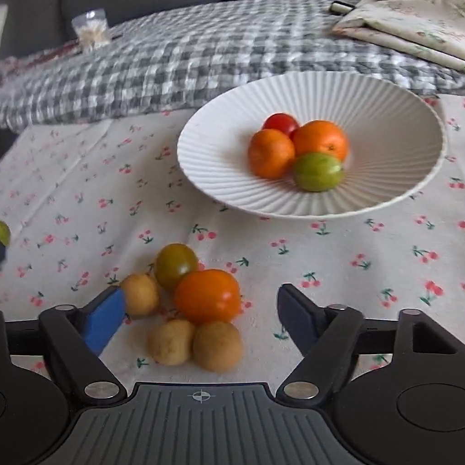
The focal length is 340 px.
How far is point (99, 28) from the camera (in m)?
0.604
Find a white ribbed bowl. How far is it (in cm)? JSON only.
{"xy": [395, 133], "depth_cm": 24.3}
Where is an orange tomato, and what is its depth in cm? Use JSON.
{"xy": [207, 296], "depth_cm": 18.1}
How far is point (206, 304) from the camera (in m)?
0.179
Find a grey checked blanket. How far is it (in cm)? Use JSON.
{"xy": [175, 59], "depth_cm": 41.9}
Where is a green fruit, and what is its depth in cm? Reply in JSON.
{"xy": [316, 172], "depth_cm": 22.0}
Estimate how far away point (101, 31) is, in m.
0.609
